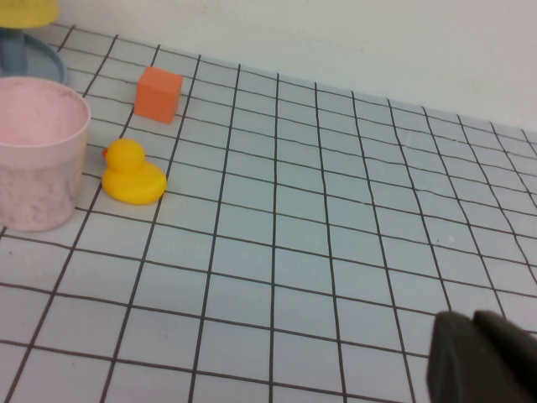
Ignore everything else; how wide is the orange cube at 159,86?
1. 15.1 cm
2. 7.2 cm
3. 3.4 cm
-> 3. 3.4 cm
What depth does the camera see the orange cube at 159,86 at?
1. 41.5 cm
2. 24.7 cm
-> 1. 41.5 cm
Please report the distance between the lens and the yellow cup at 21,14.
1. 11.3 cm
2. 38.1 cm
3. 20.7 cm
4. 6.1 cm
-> 2. 38.1 cm
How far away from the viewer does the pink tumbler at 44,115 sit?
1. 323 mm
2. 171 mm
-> 1. 323 mm
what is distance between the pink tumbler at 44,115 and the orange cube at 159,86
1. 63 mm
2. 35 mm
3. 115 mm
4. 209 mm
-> 3. 115 mm
